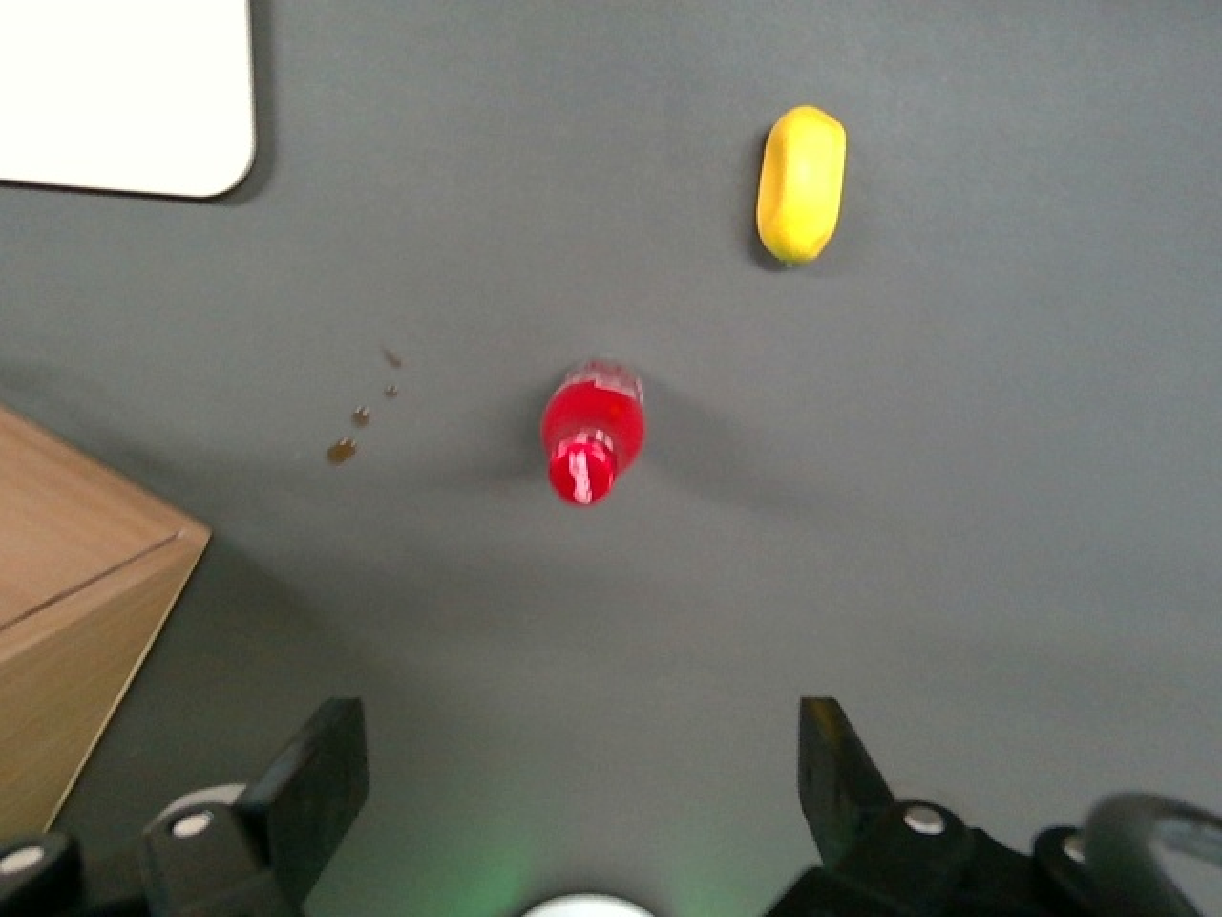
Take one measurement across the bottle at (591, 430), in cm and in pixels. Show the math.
Physical size ≈ 5.0 cm
Endpoints: (549, 401), (633, 460)
Size in pixels = √((633 − 549)² + (460 − 401)²) = 103 px
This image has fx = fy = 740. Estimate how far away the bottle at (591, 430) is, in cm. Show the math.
Depth = focal length × physical size ÷ size in pixels = 740 × 5.0 ÷ 103 = 35.9 cm
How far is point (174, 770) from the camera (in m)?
0.549
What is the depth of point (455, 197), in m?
0.445
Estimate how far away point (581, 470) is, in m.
0.298
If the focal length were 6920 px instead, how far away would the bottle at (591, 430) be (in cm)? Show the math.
Depth = focal length × physical size ÷ size in pixels = 6920 × 5.0 ÷ 103 = 335.9 cm
